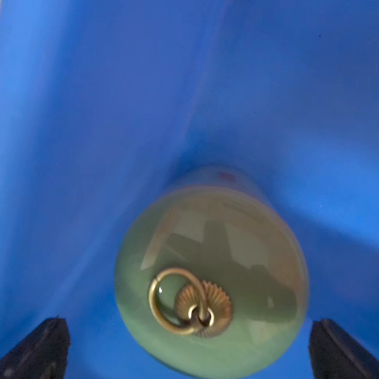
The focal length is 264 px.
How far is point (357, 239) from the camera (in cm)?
18.1
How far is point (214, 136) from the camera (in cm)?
18.2
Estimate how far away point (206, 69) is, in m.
0.175
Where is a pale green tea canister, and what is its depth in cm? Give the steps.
Position in the image: (211, 251)
Endpoints: (148, 207), (276, 360)
Span in pixels = √((276 - 148)² + (360 - 207)²) = 199 px
Physical span ≈ 7.9 cm
Distance from the camera = focal length × physical span / span in pixels = 264 × 7.9 / 199 = 10.5 cm
